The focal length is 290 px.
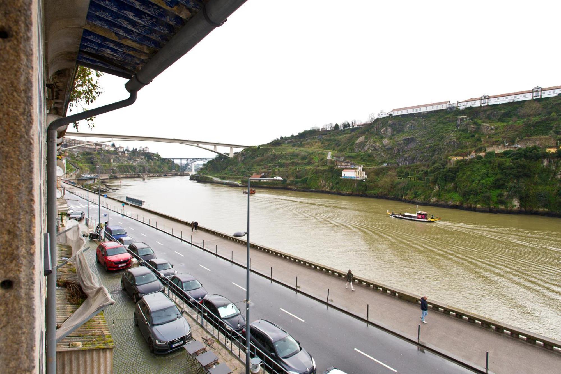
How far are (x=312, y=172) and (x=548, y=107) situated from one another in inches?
2002

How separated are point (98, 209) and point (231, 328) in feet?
96.4

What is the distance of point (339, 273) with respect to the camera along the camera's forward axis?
1297cm

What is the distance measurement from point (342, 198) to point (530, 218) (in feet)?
86.5

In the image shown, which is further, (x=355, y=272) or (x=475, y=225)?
(x=475, y=225)

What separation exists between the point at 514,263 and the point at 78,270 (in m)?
21.9

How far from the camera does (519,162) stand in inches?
1551

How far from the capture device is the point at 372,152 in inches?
3034

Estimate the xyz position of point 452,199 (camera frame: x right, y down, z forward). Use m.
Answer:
(25.39, 1.82, 42.53)

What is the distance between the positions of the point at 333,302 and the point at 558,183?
139 feet

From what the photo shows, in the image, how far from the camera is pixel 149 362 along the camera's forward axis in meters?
6.49

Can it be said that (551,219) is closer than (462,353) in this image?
No

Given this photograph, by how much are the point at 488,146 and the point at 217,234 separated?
51.0 m

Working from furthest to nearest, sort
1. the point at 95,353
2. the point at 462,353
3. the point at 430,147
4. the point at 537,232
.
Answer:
1. the point at 430,147
2. the point at 537,232
3. the point at 462,353
4. the point at 95,353

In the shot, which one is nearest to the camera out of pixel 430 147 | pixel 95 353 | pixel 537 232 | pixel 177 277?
pixel 95 353

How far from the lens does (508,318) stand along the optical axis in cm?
1148

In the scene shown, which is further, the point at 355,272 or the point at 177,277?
the point at 355,272

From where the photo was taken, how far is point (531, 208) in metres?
37.0

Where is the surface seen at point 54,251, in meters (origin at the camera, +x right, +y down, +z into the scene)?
(-2.30, 0.66, 2.93)

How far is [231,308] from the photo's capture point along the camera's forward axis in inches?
346

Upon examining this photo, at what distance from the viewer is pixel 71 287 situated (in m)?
6.02

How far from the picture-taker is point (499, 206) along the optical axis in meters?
38.3

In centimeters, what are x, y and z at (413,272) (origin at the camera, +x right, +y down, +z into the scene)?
(731, 469, 1580)
